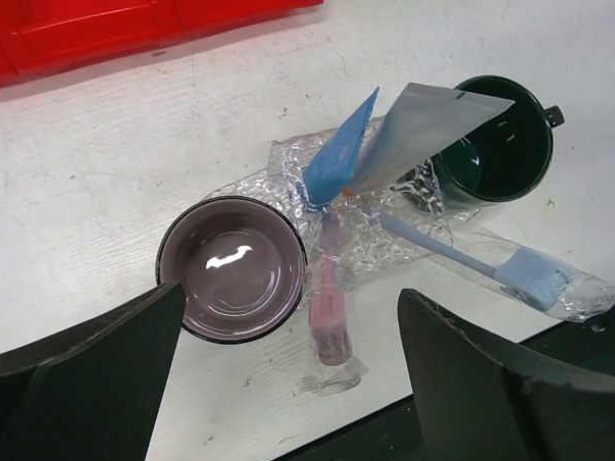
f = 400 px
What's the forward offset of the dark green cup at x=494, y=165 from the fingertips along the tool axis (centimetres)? 18.3 centimetres in the pointing direction.
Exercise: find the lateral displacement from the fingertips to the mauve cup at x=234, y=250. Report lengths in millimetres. For the mauve cup at x=234, y=250: 51 millimetres to the left.
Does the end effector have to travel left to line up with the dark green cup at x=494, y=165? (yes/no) No.
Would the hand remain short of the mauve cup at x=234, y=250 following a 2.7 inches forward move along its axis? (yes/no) Yes.
